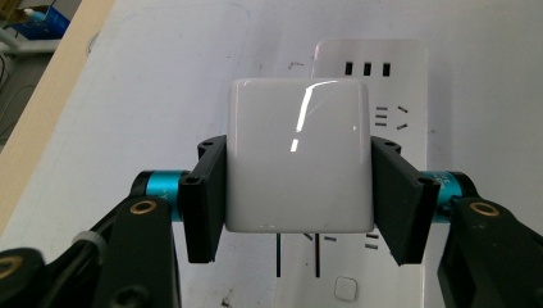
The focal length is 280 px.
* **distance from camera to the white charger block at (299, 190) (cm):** 8
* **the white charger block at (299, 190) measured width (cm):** 4
